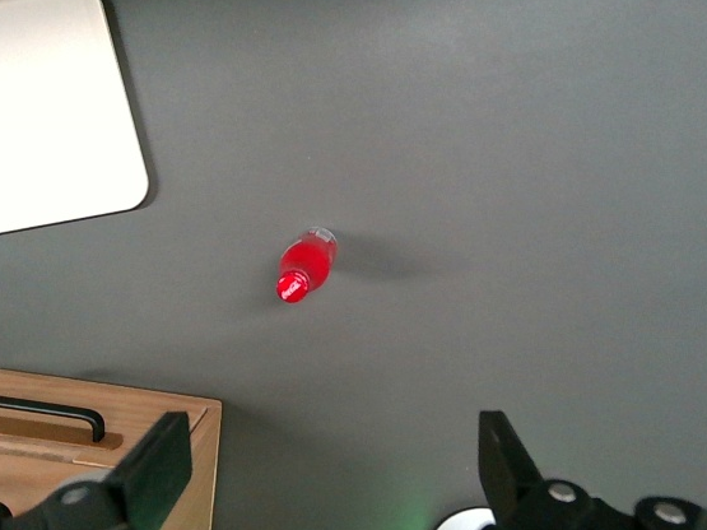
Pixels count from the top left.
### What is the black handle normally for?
Pulling something open.

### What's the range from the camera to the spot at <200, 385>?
roughly 66.1 centimeters

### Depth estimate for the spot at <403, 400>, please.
roughly 65.8 centimeters

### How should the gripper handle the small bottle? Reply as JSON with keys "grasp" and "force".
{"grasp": "close the jaws around the sides of its body", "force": "gentle, to avoid squashing it"}

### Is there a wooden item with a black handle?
Yes, at the lower left.

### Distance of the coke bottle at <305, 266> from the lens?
roughly 48.7 centimeters

